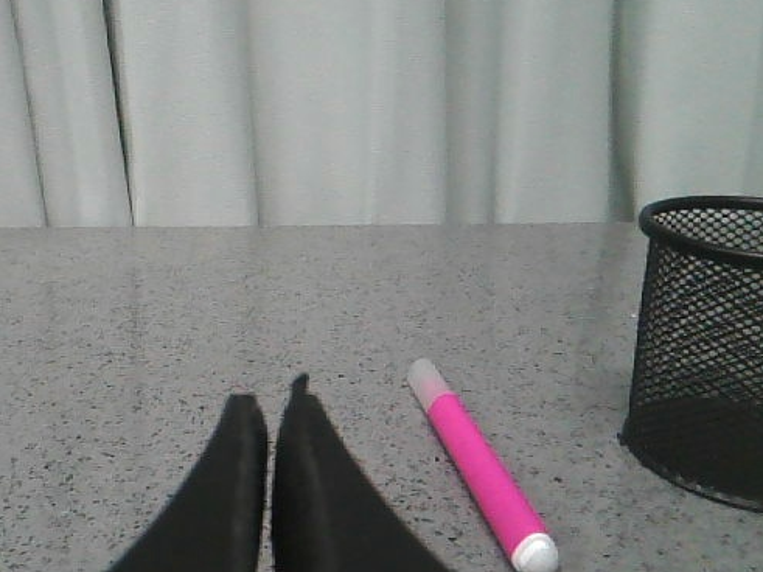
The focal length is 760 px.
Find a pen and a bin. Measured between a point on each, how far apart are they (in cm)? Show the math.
Pen: at (482, 470), depth ≈ 28.4 cm
Bin: at (707, 344), depth ≈ 28.0 cm
Difference in the image plane ≈ 9.3 cm
Depth difference = 28.4 - 28.0 = 0.4 cm
Distance = sqrt(difference in the image plane^2 + depth difference^2) = sqrt(9.3^2 + 0.4^2) = 9.3 cm
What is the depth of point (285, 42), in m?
0.628
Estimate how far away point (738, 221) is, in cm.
32.4
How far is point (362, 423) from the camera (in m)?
0.340
